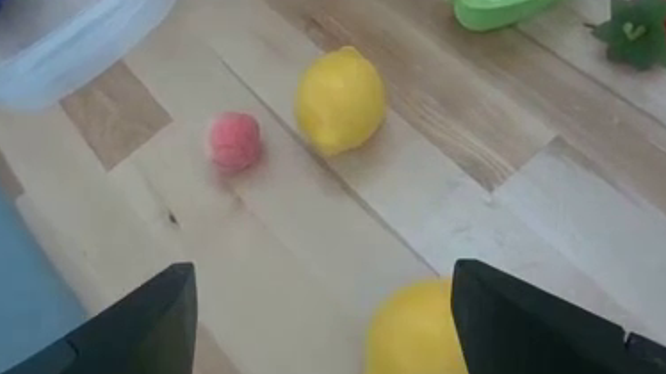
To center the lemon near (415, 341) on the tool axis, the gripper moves 0.042 meters to the right and 0.072 meters down.
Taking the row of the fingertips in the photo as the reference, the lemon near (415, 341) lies below it.
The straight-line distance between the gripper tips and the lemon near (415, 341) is 0.116 meters.
